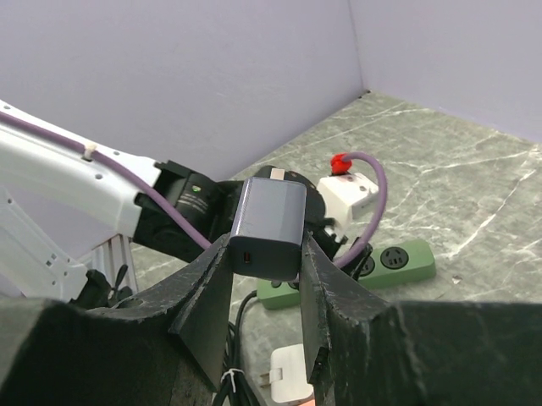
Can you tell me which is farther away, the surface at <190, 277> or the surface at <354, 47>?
the surface at <354, 47>
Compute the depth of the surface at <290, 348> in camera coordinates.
0.427 m
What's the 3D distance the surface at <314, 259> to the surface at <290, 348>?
0.359 m
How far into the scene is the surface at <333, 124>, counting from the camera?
0.807 m
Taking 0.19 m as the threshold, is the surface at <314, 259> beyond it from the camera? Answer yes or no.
no
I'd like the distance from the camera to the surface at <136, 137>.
0.703 m
